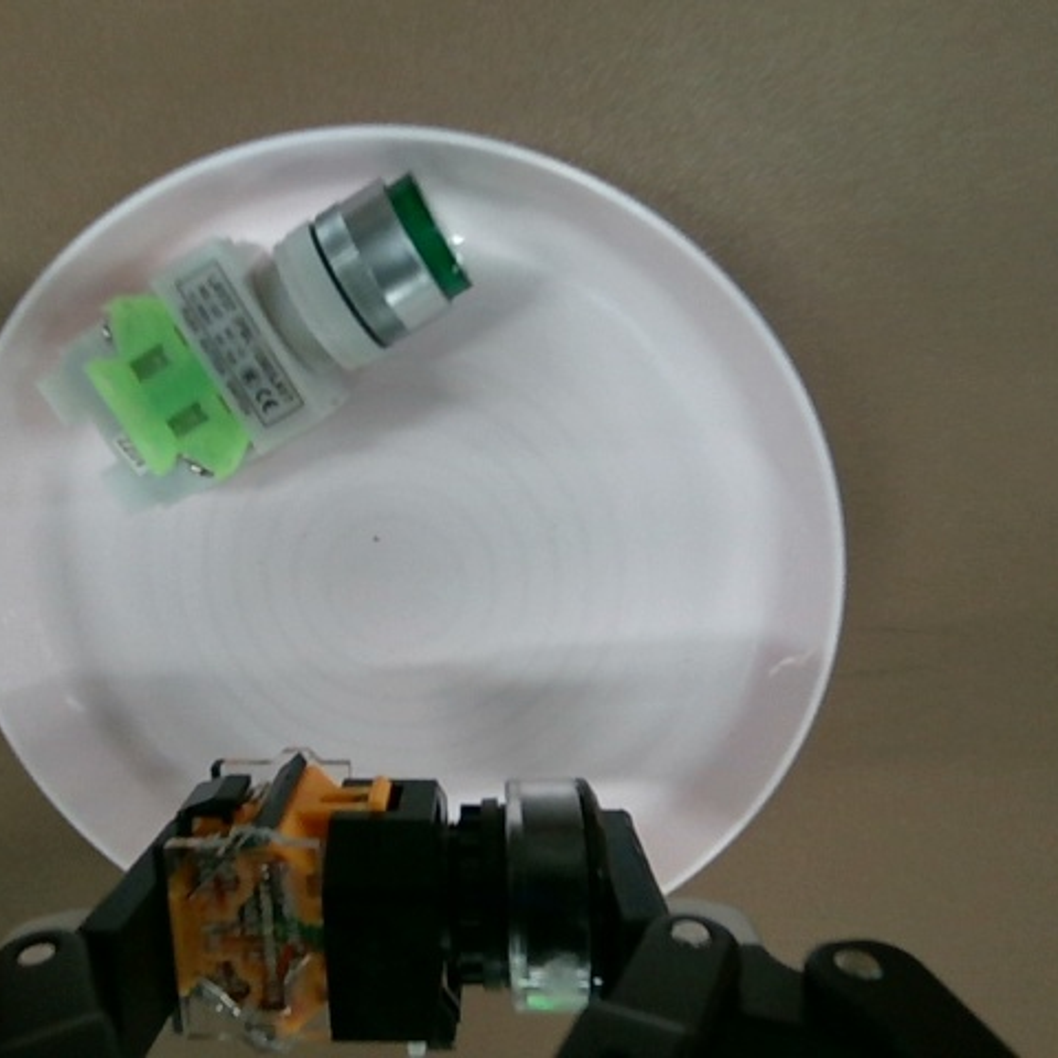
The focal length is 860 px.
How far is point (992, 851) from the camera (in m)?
0.208
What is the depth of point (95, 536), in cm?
19.2
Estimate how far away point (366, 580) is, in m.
0.194
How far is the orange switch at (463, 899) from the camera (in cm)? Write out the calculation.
Actual size: about 7.5 cm
Opposite edges: (168, 899), (664, 899)
Apparent size = 664 - 168 = 496 px
Depth = focal length * actual size / apparent size = 860 * 7.5 / 496 = 13.0 cm
